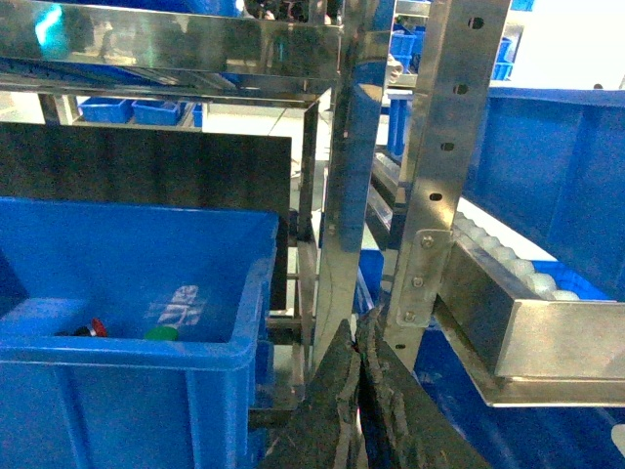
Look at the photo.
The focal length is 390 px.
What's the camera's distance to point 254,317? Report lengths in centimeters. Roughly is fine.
approx. 33cm

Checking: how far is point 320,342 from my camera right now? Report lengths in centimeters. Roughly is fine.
approx. 42cm

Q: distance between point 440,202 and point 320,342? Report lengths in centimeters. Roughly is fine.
approx. 19cm

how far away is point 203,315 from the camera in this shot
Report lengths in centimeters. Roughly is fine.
approx. 61cm

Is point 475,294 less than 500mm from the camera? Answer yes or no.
yes

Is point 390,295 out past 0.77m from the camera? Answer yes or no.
no

